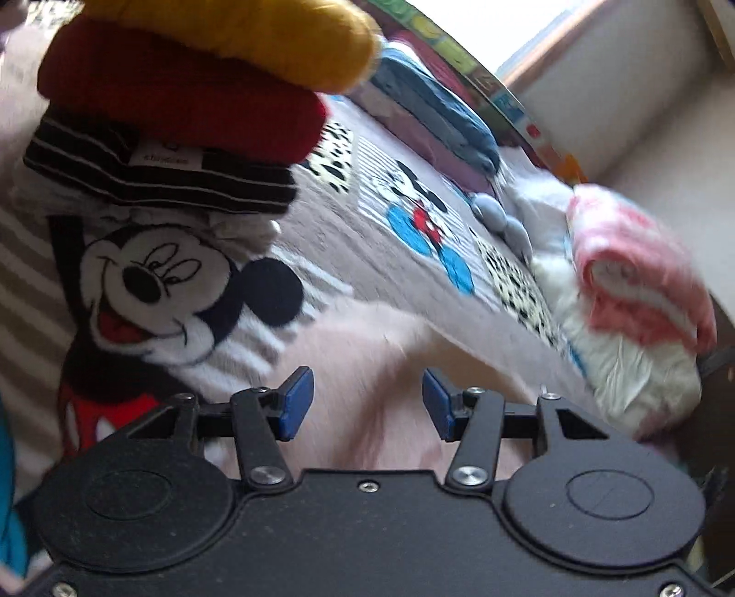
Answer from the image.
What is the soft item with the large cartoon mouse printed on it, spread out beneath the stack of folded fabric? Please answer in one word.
Blanket
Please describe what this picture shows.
The picture shows a tilted view of a bed covered with a cartoon-print blanket, with folded fabrics stacked on it, other soft items along its far side, and a black gripper with blue-tipped fingers in the foreground.
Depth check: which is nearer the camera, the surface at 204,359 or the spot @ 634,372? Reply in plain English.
The surface at 204,359 is closer.
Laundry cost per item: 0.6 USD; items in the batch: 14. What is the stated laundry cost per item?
0.6 USD per item
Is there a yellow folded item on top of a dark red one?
Yes, a yellow folded item rests on top of a dark red one.
